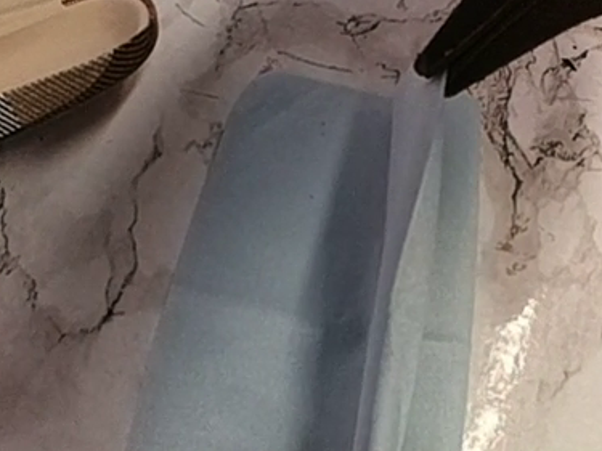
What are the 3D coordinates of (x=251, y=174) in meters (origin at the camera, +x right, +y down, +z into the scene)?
(-0.013, -0.013, 0.140)

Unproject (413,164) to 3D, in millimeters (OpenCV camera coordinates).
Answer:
(29, -16, 139)

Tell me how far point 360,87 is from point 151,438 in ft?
0.356

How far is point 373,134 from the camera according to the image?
0.146 m

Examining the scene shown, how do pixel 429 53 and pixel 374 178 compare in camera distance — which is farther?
pixel 374 178

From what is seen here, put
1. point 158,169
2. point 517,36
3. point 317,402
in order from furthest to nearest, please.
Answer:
1. point 158,169
2. point 317,402
3. point 517,36

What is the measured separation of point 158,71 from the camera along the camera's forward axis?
0.497 feet

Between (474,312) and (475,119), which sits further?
(475,119)

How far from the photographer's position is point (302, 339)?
4.88 inches

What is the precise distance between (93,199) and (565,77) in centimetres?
15.0

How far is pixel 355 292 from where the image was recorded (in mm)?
129

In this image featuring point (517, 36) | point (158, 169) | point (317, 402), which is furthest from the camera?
point (158, 169)

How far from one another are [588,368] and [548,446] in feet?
0.078

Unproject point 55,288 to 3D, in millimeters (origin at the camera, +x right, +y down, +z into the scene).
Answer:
(-61, 15, 125)

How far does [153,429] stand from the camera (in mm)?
114

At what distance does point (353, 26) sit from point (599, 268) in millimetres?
104

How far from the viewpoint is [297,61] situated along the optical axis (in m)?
0.155

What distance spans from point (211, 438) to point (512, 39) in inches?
4.09

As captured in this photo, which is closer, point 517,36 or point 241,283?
point 517,36

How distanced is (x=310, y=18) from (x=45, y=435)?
0.139 metres

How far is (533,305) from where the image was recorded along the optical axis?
5.09 inches

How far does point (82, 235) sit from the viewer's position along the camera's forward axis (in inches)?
5.16

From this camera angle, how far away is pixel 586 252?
5.34 inches
